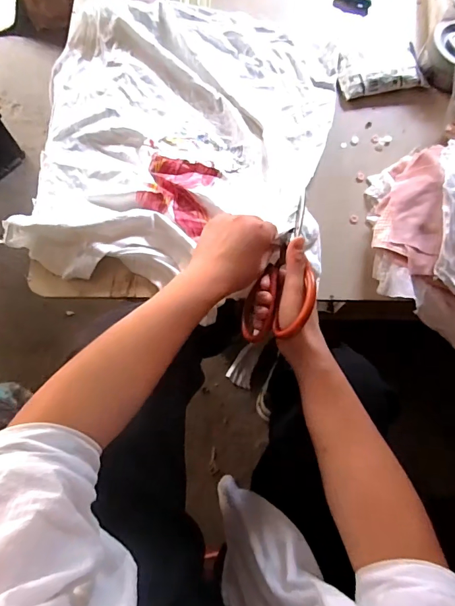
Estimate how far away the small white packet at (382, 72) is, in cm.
65.9
